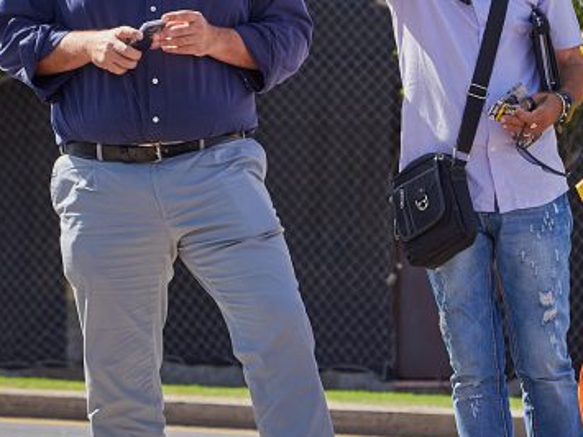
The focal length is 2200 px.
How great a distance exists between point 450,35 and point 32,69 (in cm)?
117

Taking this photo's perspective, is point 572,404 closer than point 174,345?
Yes

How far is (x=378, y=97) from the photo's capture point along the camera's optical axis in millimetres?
22927

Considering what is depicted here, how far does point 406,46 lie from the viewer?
627 centimetres

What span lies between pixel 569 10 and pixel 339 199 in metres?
16.8

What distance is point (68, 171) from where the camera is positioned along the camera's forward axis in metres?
5.95

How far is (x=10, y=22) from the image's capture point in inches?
236

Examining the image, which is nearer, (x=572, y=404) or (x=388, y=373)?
(x=572, y=404)

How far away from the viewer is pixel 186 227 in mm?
5843

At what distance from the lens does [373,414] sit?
16475 millimetres

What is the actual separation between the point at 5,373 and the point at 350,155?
4553 mm

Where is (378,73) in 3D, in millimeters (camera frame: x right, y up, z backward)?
(907, 1517, -22905)

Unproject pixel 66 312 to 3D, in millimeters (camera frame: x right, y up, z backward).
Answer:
(-2439, -1023, -24082)

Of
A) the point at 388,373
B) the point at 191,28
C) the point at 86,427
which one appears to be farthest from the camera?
the point at 388,373

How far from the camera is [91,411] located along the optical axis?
19.5 ft

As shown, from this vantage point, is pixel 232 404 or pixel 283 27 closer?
pixel 283 27

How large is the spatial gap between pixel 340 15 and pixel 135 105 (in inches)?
681

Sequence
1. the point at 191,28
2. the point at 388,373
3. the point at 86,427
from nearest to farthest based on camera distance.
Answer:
the point at 191,28, the point at 86,427, the point at 388,373

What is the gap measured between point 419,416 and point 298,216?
7.17 m

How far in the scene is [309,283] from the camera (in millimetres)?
23193

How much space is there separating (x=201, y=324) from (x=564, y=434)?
57.0 feet

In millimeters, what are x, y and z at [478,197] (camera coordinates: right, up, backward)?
(522, 57, -6118)

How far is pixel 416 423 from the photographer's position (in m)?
16.4
